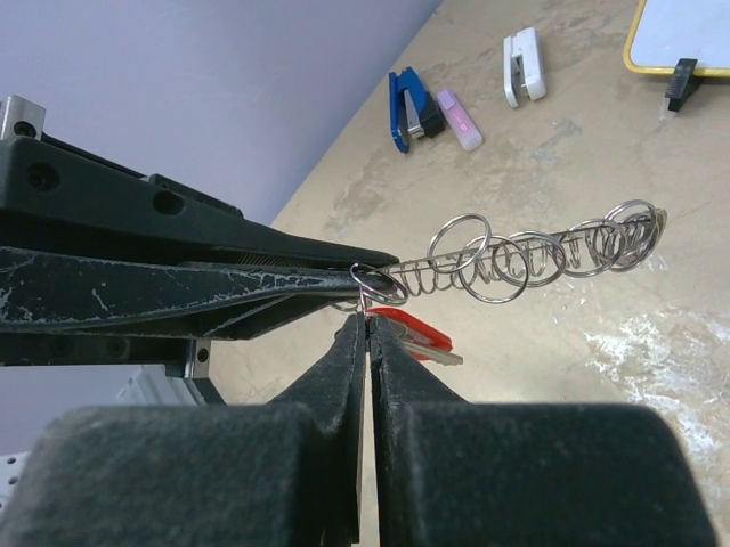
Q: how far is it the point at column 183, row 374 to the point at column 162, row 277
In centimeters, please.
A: 6.8cm.
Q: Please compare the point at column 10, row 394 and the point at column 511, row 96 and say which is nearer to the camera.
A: The point at column 511, row 96.
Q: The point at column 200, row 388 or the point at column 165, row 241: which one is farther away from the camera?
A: The point at column 200, row 388.
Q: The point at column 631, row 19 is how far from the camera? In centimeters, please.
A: 47.4cm.
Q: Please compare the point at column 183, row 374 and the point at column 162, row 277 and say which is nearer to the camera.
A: The point at column 162, row 277.
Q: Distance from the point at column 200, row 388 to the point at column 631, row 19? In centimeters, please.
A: 66.7cm.
